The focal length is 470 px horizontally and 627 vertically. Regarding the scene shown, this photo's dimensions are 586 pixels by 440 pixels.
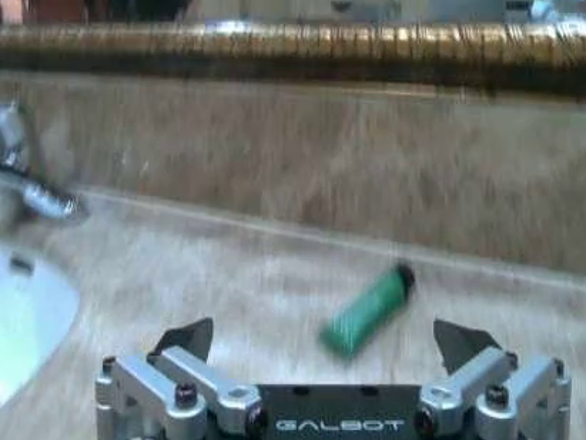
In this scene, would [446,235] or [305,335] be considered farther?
[446,235]

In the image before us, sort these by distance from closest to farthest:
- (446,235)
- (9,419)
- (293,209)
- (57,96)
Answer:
(9,419), (446,235), (293,209), (57,96)

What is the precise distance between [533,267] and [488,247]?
0.042 m

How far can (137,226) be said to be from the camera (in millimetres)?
580

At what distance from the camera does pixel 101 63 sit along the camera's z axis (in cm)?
61.9

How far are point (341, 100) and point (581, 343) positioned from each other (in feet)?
0.883

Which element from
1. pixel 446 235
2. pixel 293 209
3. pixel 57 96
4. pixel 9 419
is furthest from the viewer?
pixel 57 96

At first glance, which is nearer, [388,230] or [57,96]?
[388,230]

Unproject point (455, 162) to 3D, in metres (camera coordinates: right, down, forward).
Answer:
(0.158, -0.042, 0.446)

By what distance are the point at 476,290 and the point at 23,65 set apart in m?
0.674

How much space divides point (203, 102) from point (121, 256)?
0.163 meters

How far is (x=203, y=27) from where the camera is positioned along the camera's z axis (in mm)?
531

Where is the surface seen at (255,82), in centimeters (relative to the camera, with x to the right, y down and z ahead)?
(-4.2, -11.7, 52.1)

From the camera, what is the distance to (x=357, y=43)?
44.9 centimetres

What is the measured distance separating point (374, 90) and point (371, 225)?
0.107m

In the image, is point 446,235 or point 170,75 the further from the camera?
point 170,75

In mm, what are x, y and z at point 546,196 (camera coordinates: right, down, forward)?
(231, -16, 417)

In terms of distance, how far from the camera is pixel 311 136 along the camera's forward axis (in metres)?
0.505

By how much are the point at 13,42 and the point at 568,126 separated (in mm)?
730

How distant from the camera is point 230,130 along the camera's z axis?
0.548 metres

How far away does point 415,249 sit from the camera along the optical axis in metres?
0.483

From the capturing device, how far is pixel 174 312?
43.6 centimetres

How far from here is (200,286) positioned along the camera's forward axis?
0.468 meters
